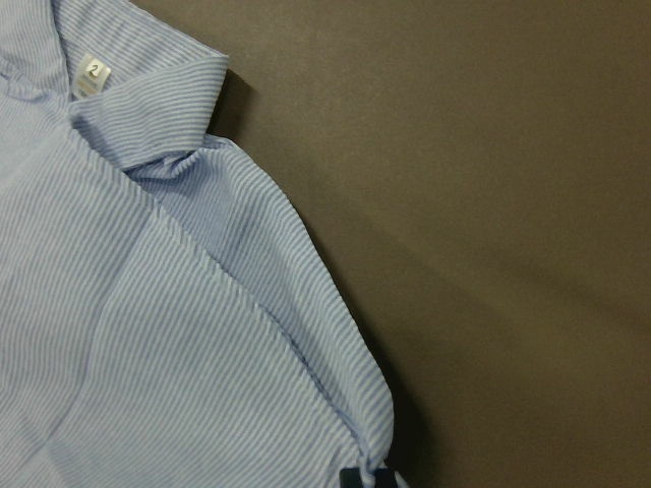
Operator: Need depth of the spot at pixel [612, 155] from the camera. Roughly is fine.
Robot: Roughly 0.17 meters.
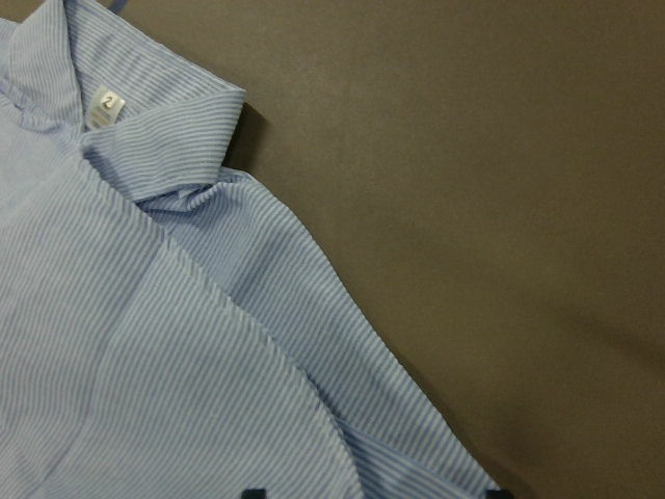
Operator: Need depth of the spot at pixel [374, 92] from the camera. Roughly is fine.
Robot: Roughly 0.21 meters.
